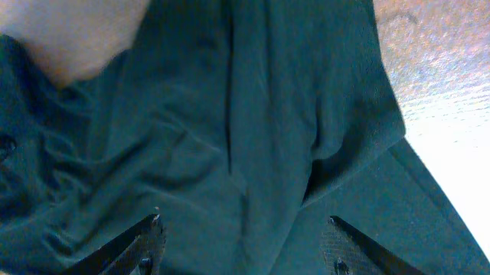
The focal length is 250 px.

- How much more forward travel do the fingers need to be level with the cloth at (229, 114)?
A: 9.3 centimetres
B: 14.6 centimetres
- B
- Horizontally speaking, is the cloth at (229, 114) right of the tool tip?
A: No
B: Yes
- A
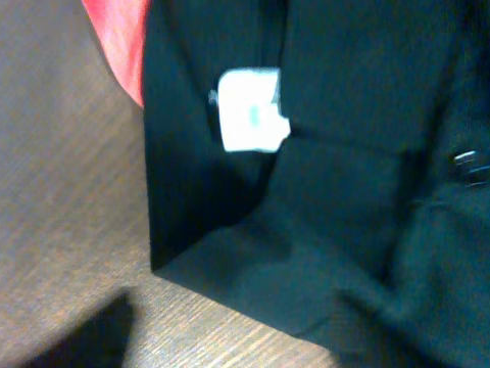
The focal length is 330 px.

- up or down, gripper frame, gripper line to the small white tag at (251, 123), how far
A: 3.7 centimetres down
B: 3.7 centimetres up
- B
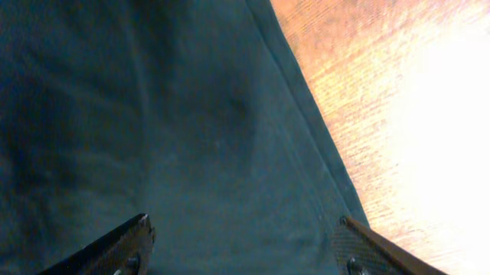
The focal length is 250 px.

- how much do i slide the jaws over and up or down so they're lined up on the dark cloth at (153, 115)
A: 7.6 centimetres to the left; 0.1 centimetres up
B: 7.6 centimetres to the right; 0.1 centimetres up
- A
